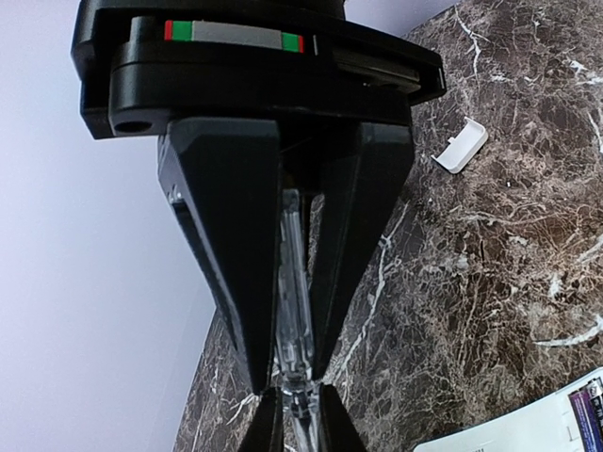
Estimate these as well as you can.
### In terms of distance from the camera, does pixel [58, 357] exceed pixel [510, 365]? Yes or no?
Yes.

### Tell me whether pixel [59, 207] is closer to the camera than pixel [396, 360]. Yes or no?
No.

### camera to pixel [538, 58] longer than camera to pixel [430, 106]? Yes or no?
No.

